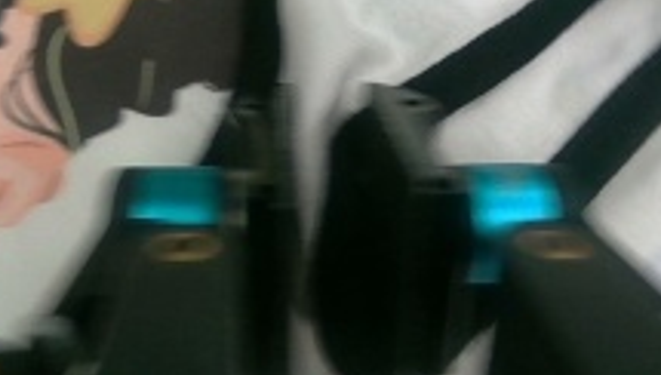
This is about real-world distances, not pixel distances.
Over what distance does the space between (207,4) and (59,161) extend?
4.2cm

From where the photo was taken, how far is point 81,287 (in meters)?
0.071

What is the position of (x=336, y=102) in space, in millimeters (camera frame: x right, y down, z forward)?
(1, -14, 111)

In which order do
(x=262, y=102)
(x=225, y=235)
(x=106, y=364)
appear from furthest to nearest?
(x=262, y=102) → (x=225, y=235) → (x=106, y=364)

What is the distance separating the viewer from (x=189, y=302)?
0.064m

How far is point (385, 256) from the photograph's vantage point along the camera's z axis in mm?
84

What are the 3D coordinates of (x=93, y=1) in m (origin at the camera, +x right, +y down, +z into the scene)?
(-0.047, -0.037, 0.126)

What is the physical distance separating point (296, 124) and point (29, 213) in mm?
48

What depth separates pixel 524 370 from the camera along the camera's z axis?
67mm

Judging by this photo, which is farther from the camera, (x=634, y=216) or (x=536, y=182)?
(x=634, y=216)

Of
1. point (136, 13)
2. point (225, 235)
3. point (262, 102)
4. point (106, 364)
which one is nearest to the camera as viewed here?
point (106, 364)

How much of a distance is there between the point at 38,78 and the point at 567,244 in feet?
0.310

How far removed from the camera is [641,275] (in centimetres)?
7.2

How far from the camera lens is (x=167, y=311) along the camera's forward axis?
63mm

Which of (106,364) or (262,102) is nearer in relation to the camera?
(106,364)

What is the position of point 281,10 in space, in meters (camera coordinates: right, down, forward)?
(-0.010, -0.034, 0.128)

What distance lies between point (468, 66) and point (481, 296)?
2.03 inches

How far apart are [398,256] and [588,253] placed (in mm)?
21

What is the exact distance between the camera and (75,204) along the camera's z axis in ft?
0.363

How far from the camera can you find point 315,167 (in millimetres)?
104

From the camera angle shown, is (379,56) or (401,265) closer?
(401,265)

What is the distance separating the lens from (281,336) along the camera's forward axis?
0.084m

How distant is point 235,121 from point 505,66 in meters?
0.053
